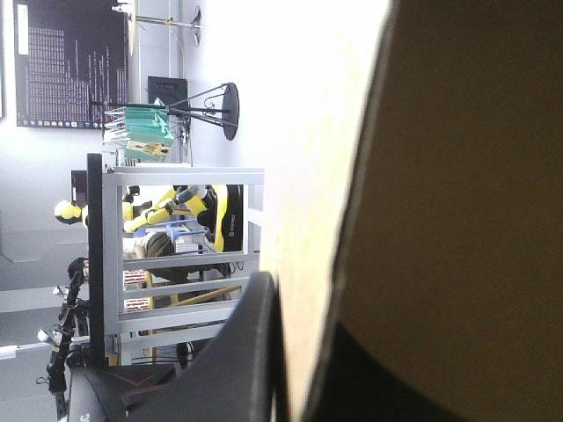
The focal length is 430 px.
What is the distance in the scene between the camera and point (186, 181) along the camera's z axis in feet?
5.068

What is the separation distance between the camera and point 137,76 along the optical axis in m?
4.749

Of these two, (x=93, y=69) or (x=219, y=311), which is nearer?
(x=219, y=311)

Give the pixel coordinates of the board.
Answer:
(457, 176)

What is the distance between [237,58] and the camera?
329.1 cm

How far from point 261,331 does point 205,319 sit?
4.645ft

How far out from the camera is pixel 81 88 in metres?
4.579

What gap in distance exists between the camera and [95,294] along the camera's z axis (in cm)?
145.3

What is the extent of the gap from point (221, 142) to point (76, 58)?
2.058 m

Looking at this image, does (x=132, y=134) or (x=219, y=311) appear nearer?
(x=219, y=311)

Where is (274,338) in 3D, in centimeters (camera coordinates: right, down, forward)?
(-0.1, 3.2, 9.5)

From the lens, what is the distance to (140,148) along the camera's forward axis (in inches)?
124.44

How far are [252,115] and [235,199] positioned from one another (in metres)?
0.591

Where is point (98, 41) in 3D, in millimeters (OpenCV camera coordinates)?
(-1873, -1550, 4594)

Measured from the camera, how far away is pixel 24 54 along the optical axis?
4401 millimetres

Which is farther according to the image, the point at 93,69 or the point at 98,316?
the point at 93,69

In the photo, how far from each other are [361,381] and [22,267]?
506.2 centimetres

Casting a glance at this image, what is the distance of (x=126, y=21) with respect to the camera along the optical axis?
4679 mm
